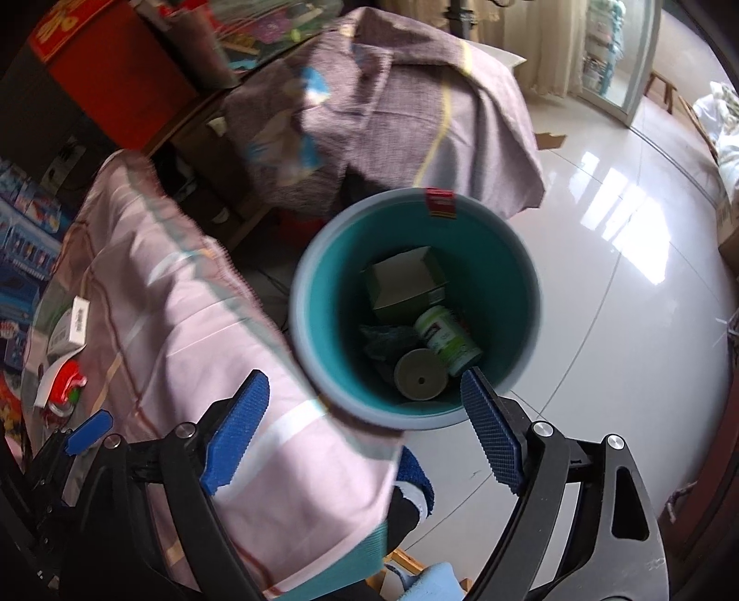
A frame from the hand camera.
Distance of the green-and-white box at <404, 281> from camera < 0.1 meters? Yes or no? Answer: no
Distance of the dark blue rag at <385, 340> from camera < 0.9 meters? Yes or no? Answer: yes
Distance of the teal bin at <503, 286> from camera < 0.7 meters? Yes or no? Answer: yes
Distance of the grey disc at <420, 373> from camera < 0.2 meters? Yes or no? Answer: no
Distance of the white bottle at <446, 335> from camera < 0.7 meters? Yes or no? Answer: yes
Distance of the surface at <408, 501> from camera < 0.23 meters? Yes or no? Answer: no
